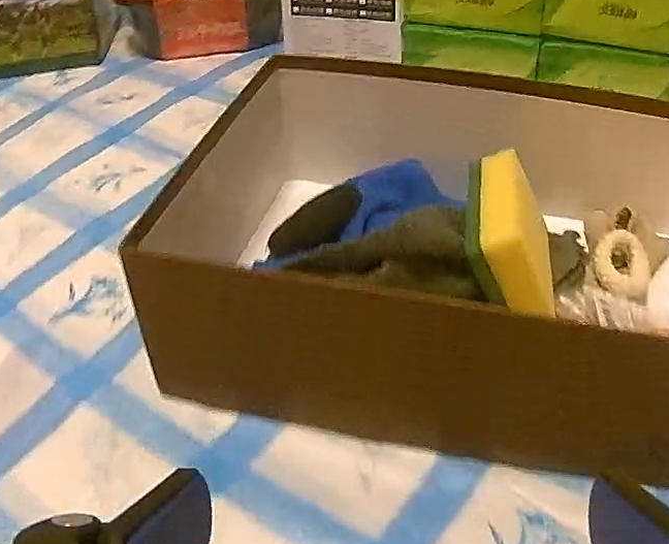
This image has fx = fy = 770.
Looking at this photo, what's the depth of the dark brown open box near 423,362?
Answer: Estimated at 0.379 metres.
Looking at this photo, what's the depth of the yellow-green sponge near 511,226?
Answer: Estimated at 0.431 metres.
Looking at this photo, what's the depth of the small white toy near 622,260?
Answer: Estimated at 0.510 metres.
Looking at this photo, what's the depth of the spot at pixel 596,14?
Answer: Estimated at 0.638 metres.
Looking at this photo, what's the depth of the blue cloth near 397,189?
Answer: Estimated at 0.527 metres.
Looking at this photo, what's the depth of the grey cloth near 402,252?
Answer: Estimated at 0.437 metres.
